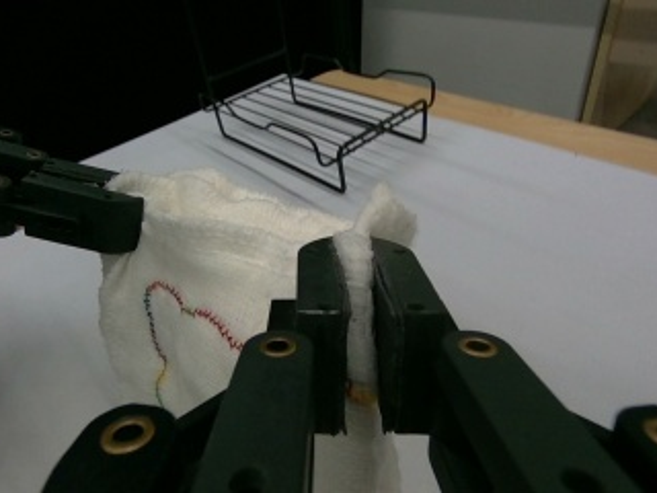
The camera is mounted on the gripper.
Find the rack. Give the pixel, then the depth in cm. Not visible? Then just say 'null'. x=331, y=114, 50.4 cm
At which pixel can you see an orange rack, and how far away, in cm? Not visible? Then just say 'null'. null
